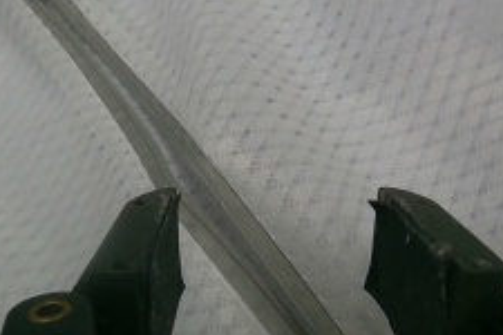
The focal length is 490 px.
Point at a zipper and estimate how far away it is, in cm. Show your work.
Position in the image: (224, 222)
Edge pixels: (200, 244), (246, 208)
Apparent size = √((246 - 200)² + (244 - 208)²) = 58 px
Actual size ≈ 1.7 cm
Distance = focal length × actual size / apparent size = 490 × 1.7 / 58 = 14.4 cm
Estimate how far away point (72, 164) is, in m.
0.164
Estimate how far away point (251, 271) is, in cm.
13.6
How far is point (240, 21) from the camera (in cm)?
16.8
